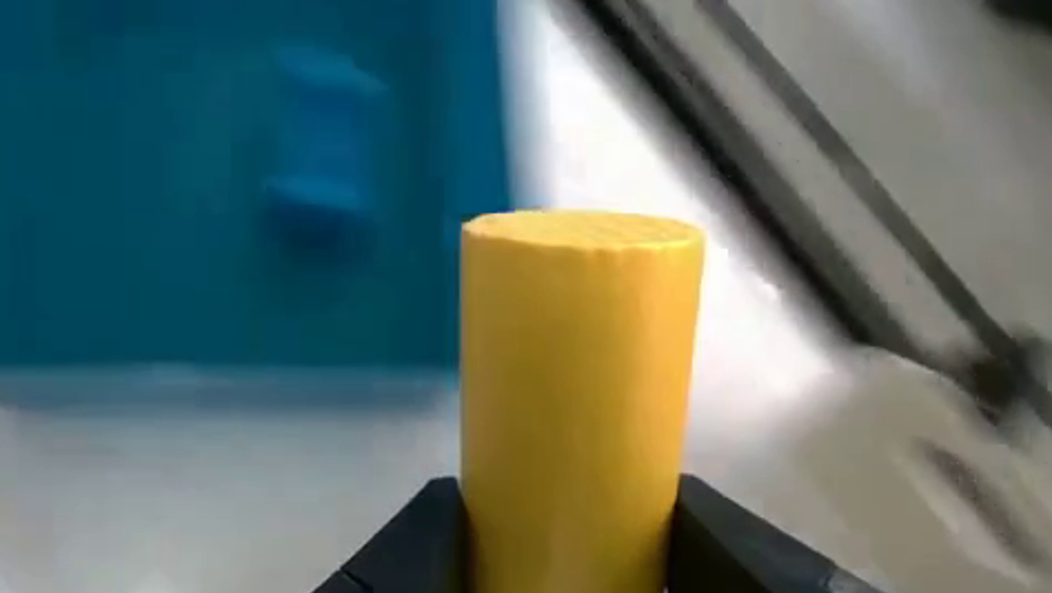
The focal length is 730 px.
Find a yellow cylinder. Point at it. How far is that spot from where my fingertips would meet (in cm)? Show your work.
Where the fingertips would meet: at (581, 520), depth ≈ 10.9 cm
Yellow cylinder: at (582, 278), depth ≈ 8.0 cm
Forward = object depth − fingertip depth = 8.0 − 10.9 = -2.9 cm
Right of the fingertips ≈ -0.3 cm
Down from the fingertips ≈ -3.2 cm
Straight-line distance = √(forward² + right² + down²) = √((-2.9)² + (-0.3)² + (-3.2)²) = 4.3 cm
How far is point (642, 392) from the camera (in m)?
0.087
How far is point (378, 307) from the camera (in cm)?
27.7
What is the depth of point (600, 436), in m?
0.087
